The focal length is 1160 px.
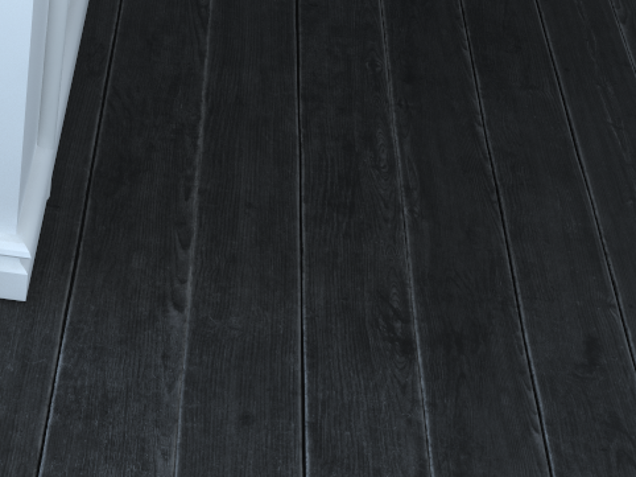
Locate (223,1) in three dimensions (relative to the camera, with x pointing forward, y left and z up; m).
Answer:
(2.21, 0.18, 0.46)

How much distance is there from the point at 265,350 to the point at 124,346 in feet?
0.67

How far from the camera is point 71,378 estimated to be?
1.60 metres

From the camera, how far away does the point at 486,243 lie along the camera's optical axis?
1.94 metres

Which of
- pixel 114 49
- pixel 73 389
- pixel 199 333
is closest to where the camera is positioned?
pixel 73 389

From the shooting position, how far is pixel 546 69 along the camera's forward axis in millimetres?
2290

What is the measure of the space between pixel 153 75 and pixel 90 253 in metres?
0.42

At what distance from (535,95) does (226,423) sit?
0.96 metres

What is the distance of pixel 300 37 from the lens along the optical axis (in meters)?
2.19

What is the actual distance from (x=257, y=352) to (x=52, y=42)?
1.73ft

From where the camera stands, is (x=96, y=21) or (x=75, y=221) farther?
(x=96, y=21)

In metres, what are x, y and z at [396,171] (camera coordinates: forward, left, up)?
(2.01, -0.13, 0.12)

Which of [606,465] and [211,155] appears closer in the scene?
[606,465]

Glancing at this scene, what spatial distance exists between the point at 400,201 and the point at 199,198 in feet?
1.12

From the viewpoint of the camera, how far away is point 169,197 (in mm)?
1852

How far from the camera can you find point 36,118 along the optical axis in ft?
5.27

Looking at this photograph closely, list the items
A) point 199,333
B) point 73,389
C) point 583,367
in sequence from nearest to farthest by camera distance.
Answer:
point 73,389 → point 199,333 → point 583,367

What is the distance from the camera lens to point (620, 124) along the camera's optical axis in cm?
222

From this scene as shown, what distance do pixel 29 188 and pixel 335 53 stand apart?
0.75 metres

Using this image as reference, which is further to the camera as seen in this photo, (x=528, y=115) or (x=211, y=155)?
(x=528, y=115)

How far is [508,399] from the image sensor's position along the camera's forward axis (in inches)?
68.8

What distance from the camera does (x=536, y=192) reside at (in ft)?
6.72

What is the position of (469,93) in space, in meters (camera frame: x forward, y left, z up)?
(2.19, -0.28, 0.27)
